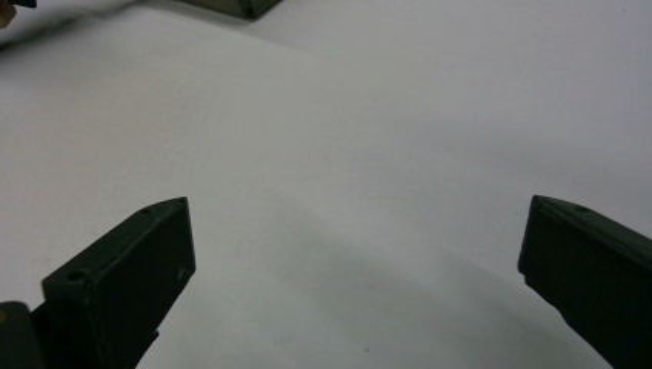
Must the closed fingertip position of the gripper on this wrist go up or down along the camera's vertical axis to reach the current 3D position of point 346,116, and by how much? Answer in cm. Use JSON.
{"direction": "up", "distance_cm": 4.2}

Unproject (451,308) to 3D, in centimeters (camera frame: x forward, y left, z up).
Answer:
(11.3, -4.3, -4.2)

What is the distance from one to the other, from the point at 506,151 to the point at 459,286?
0.220 ft

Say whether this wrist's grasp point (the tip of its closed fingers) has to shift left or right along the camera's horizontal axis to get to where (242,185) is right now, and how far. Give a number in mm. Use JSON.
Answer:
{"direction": "left", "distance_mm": 48}

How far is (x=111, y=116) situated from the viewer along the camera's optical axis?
0.208 meters

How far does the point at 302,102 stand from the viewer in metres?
0.186

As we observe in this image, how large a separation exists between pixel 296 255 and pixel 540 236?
84 millimetres

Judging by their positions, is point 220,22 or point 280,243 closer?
point 280,243

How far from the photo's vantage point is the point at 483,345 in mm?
105

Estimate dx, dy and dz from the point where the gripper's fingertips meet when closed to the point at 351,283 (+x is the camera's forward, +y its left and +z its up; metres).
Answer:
(0.011, -0.001, -0.030)

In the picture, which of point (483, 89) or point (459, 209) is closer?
point (459, 209)

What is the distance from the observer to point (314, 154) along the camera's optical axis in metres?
0.162

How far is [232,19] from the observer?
25.4 centimetres

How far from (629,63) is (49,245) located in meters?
0.294

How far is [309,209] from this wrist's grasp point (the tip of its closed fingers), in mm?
36

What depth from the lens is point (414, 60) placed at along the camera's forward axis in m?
0.191

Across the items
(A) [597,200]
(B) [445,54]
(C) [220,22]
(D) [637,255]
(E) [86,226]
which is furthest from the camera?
(C) [220,22]

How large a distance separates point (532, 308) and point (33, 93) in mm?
326

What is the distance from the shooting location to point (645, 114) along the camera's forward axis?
146mm

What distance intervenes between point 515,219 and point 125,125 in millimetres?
212

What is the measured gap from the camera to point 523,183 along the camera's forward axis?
13.6cm

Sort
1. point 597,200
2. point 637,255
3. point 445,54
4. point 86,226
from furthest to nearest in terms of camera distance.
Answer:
point 445,54
point 86,226
point 597,200
point 637,255

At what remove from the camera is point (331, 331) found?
0.375ft

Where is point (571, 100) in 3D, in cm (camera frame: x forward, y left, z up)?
(15.6, -11.6, 3.9)

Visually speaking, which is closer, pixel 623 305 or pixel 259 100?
pixel 623 305

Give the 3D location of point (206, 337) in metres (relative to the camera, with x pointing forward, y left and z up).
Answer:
(0.120, 0.043, -0.055)
